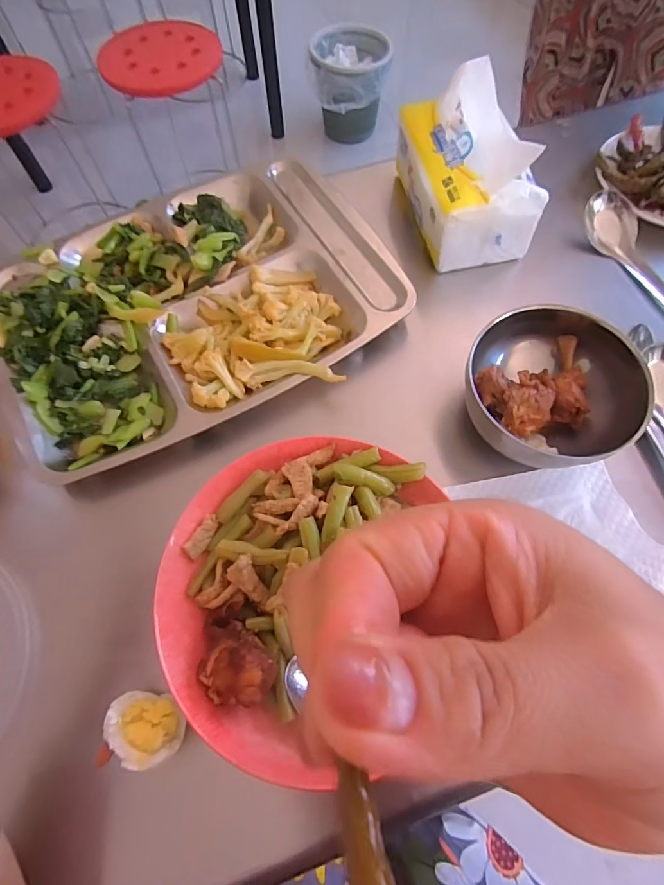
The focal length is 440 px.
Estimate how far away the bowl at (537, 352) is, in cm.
33.2
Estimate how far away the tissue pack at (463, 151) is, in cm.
40.3
